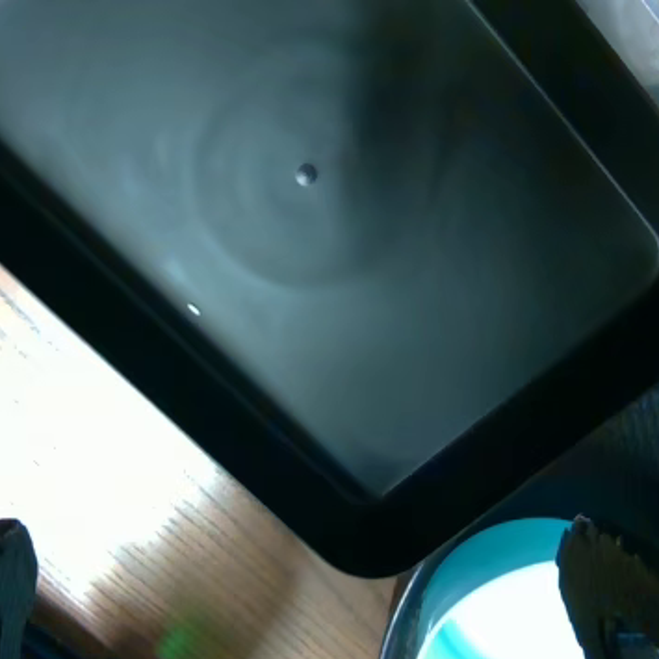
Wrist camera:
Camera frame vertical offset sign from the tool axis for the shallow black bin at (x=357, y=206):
up
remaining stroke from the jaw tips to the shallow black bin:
16.2 cm
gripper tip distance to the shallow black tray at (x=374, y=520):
17.7 cm
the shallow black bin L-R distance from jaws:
right 2.3 cm
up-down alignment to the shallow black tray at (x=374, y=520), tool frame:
down 11.6 cm
